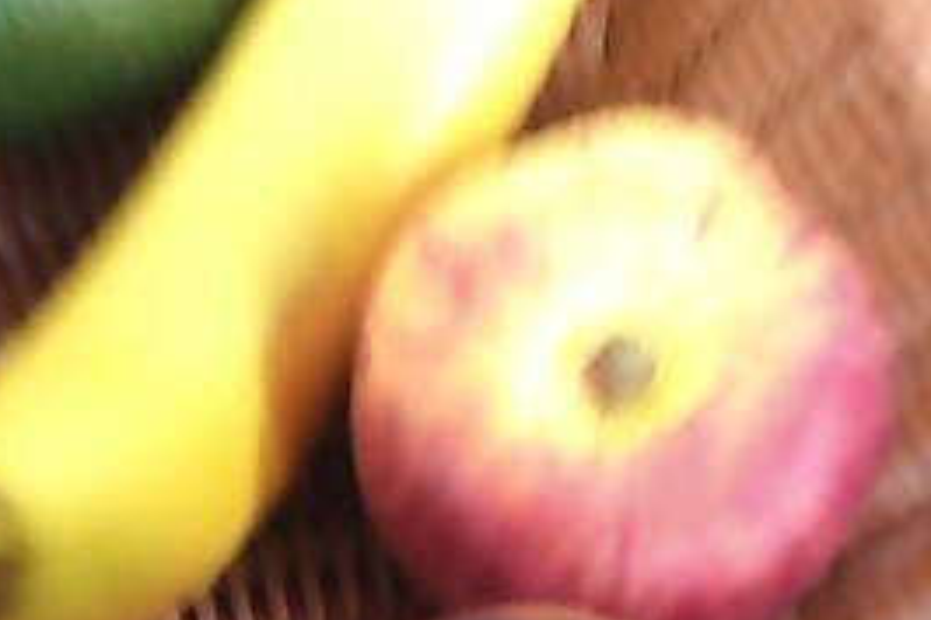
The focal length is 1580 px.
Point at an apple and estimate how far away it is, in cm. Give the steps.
Pixel: (628, 390)
Opposite edges: (366, 328), (891, 414)
Size in pixels = √((891 - 366)² + (414 - 328)²) = 532 px
Physical size ≈ 6.6 cm
Distance from the camera = focal length × physical size / size in pixels = 1580 × 6.6 / 532 = 19.6 cm
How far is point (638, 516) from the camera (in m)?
0.187
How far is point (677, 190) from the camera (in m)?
0.197
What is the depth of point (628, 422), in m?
0.190
